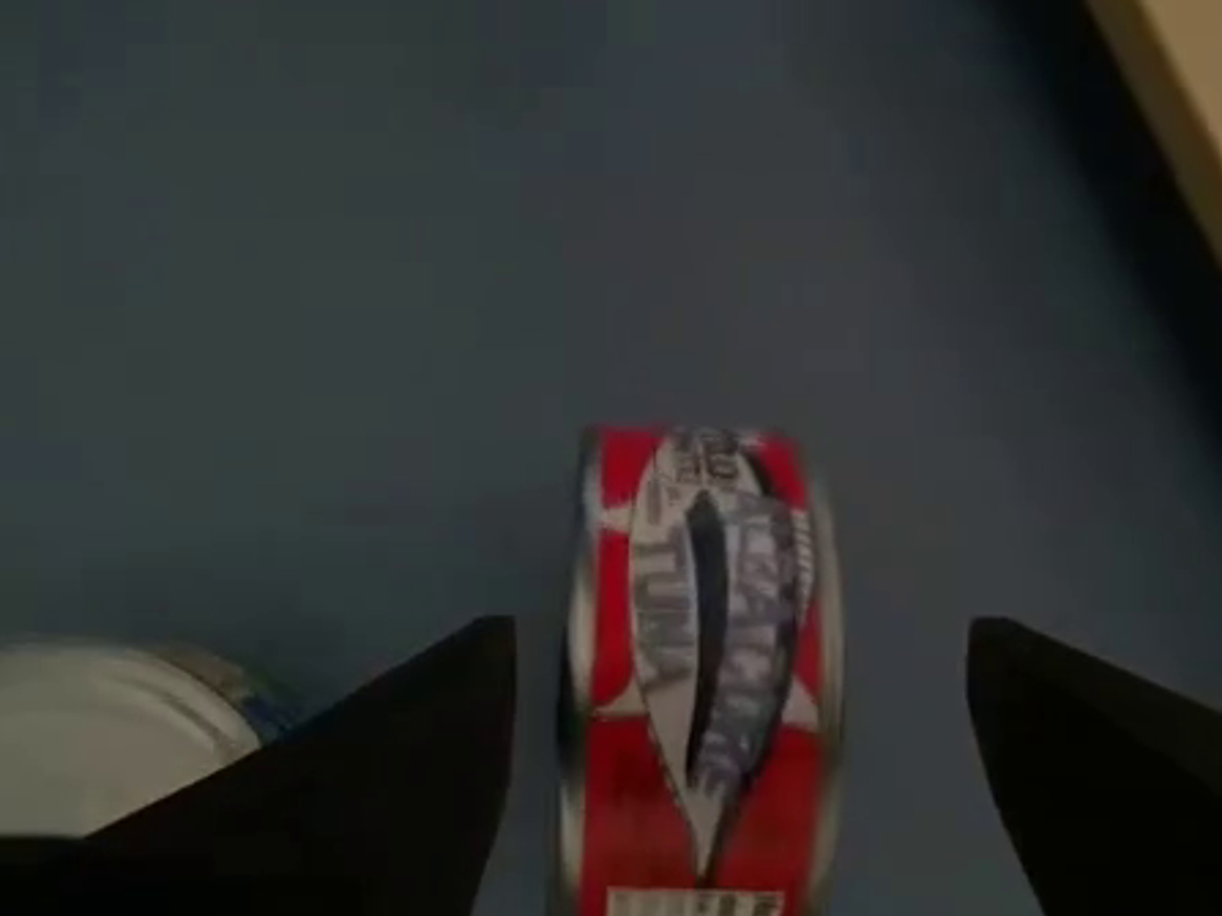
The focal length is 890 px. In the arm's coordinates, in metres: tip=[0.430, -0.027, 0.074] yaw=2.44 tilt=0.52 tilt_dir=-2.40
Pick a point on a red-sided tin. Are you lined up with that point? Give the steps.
Red-sided tin: pixel (698, 684)
Going straight down, the gripper lands at: (744, 650)
Offset right in the picture ≈ -0.005 m
Offset up in the picture ≈ -0.005 m
Picture right, in the arm's axes = (cos(yaw), sin(yaw)) = (cos(2.44), sin(2.44)) = (-0.764, 0.645)
Picture up, in the arm's axes = (-sin(yaw), cos(yaw)) = (-0.645, -0.764)
Move = offset right × picture right + offset up × picture up = -0.005 × (-0.764, 0.645) + (-0.005) × (-0.645, -0.764) = (0.007, 0.001) m
Goal = tip + move = (0.430, -0.027) + (0.007, 0.001) = (0.437, -0.026) m
Distance to move = √(0.007² + 0.001²) = 0.007 m
Lined up (within 0.02 m)? 0.007 < 0.02, so yes
